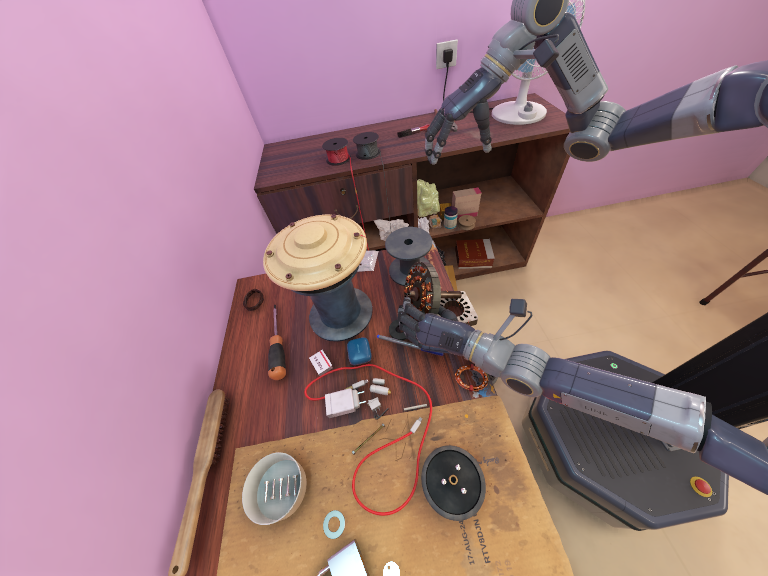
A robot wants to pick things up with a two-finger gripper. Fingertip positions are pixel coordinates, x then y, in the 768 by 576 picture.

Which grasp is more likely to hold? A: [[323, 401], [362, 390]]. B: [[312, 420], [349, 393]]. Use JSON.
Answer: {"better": "A", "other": "finger_hits_object"}

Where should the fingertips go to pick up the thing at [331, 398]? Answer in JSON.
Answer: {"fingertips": [[343, 387], [347, 419]]}

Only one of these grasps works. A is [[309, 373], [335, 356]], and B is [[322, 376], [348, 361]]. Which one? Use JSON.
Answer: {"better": "A", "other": "finger_hits_object"}

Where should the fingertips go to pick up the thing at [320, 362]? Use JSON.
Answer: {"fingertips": [[309, 370], [334, 358]]}

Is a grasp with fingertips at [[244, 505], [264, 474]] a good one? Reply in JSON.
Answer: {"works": false, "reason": "finger_hits_object"}

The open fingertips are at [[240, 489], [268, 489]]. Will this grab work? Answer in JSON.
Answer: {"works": true}

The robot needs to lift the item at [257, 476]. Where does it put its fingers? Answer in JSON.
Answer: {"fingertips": [[243, 480], [268, 486]]}

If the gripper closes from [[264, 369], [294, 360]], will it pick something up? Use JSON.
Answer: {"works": true}

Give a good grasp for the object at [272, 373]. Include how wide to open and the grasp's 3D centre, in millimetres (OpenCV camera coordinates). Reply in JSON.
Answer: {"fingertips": [[266, 363], [291, 355]], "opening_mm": 54, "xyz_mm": [-226, 154, 618]}

